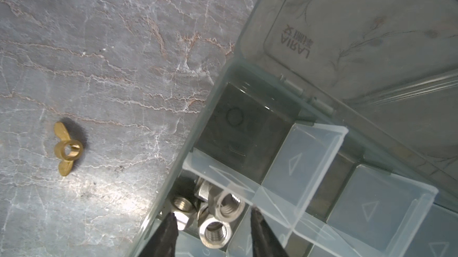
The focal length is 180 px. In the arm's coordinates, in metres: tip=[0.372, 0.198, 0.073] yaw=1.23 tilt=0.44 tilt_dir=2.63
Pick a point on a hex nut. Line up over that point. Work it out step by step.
Hex nut: pixel (182, 207)
Spot straight below the gripper: (212, 197)
Offset right in the image ≈ -0.023 m
Offset up in the image ≈ -0.011 m
Image right, in the arm's axes = (cos(yaw), sin(yaw)) = (cos(1.23), sin(1.23)) = (0.334, 0.942)
Image up, in the arm's axes = (-sin(yaw), cos(yaw)) = (-0.942, 0.334)
Move = offset right · image right + offset up · image up = -0.023 · (0.334, 0.942) + (-0.011) · (-0.942, 0.334) = (0.003, -0.025) m
Goal = tip + move = (0.372, 0.198) + (0.003, -0.025) = (0.375, 0.173) m
Length of the move = √(0.003² + (-0.025)²) = 0.025 m
Lined up already (within 0.02 m)? 0.025 ≥ 0.02, so no
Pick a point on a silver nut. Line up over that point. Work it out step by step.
Silver nut: pixel (226, 206)
Spot straight below the gripper: (212, 197)
Offset right in the image ≈ 0.010 m
Offset up in the image ≈ -0.008 m
Image right, in the arm's axes = (cos(yaw), sin(yaw)) = (cos(1.23), sin(1.23)) = (0.334, 0.942)
Image up, in the arm's axes = (-sin(yaw), cos(yaw)) = (-0.942, 0.334)
Move = offset right · image right + offset up · image up = 0.010 · (0.334, 0.942) + (-0.008) · (-0.942, 0.334) = (0.011, 0.007) m
Goal = tip + move = (0.372, 0.198) + (0.011, 0.007) = (0.383, 0.205) m
Length of the move = √(0.011² + 0.007²) = 0.013 m
Lined up already (within 0.02 m)? 0.013 < 0.02, so yes
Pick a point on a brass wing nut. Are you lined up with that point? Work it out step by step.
Brass wing nut: pixel (68, 149)
Spot straight below the gripper: (212, 197)
Offset right in the image ≈ -0.113 m
Offset up in the image ≈ 0.030 m
Image right, in the arm's axes = (cos(yaw), sin(yaw)) = (cos(1.23), sin(1.23)) = (0.334, 0.942)
Image up, in the arm's axes = (-sin(yaw), cos(yaw)) = (-0.942, 0.334)
Move = offset right · image right + offset up · image up = -0.113 · (0.334, 0.942) + 0.030 · (-0.942, 0.334) = (-0.066, -0.096) m
Goal = tip + move = (0.372, 0.198) + (-0.066, -0.096) = (0.306, 0.102) m
Length of the move = √((-0.066)² + (-0.096)²) = 0.116 m
Lined up (within 0.02 m)? 0.116 ≥ 0.02, so no
